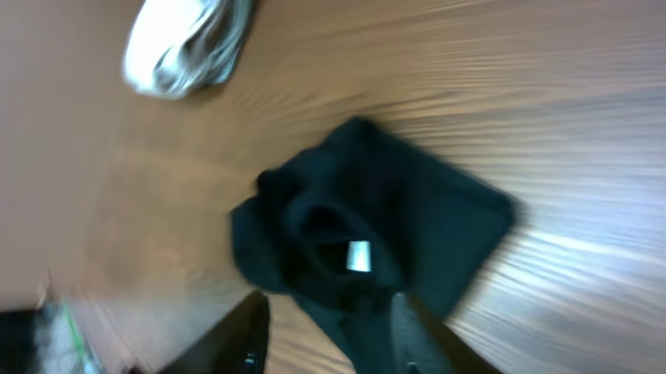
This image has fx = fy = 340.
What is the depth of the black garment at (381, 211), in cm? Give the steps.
True size ≈ 20.0 cm
Edge pixels: (301, 306), (429, 156)
Size in pixels = sqrt((429 - 301)^2 + (306 - 156)^2) = 197 px
Distance from the camera = focal length * true size / size in pixels = 340 * 20.0 / 197 = 34.5 cm
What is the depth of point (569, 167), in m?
0.262
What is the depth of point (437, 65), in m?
0.353
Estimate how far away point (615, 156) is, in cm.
24.7
